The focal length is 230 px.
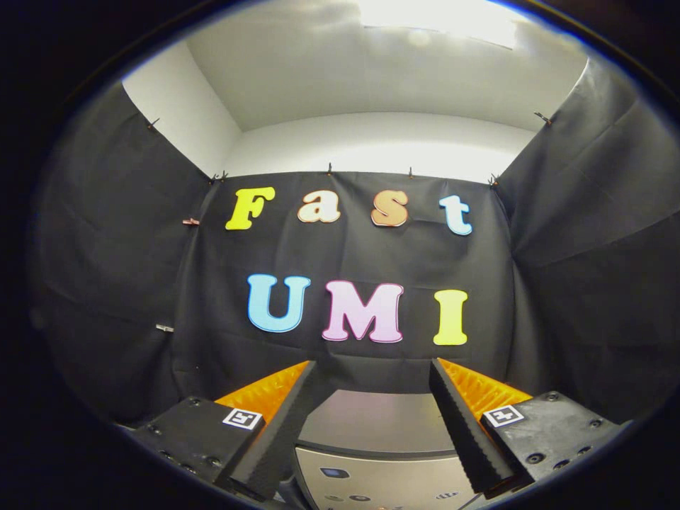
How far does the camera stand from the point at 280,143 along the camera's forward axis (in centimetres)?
170.8

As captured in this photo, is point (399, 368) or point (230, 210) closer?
point (399, 368)

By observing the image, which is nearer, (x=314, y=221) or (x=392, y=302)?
(x=392, y=302)

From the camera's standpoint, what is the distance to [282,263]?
45.50 inches

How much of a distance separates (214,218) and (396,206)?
3.696 feet

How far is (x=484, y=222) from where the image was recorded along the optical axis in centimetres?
110.6

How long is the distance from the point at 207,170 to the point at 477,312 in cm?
221.5

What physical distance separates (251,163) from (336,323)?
1.536m

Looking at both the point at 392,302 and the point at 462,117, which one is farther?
the point at 462,117

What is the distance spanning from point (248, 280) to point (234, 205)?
0.598m

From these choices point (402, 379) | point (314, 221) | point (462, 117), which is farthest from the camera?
point (462, 117)

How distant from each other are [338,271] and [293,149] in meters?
1.230

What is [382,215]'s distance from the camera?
1217mm

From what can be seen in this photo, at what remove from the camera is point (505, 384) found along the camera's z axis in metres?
0.728

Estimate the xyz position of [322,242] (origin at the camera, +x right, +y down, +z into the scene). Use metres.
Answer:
(-0.090, -0.073, 1.190)

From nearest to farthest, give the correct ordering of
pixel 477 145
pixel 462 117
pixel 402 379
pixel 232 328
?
1. pixel 402 379
2. pixel 232 328
3. pixel 477 145
4. pixel 462 117

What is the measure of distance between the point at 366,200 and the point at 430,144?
0.830 metres

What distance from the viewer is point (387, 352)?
92.8 cm

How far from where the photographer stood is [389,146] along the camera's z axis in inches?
59.22

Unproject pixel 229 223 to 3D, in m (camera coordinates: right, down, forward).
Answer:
(-0.683, -0.222, 1.295)

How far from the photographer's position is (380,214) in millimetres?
1221

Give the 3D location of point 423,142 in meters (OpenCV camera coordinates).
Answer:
(0.593, -0.995, 1.492)

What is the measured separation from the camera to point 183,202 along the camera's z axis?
1201 mm
